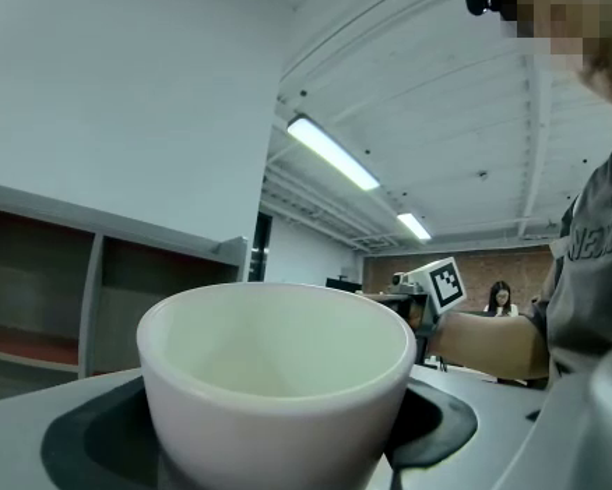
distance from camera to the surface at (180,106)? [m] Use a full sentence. From the lens, the surface at (180,106) is about 0.46 m away.
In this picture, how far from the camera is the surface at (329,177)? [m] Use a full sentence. In camera coordinates, the surface at (329,177) has a depth of 3.05 m.
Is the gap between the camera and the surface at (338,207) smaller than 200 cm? No.
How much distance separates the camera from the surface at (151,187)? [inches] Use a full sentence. Seen from the camera, the surface at (151,187) lies at a depth of 15 in.
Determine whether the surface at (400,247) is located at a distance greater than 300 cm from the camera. Yes.
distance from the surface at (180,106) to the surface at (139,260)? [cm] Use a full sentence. Taking depth into account, the surface at (180,106) and the surface at (139,260) are 43 cm apart.
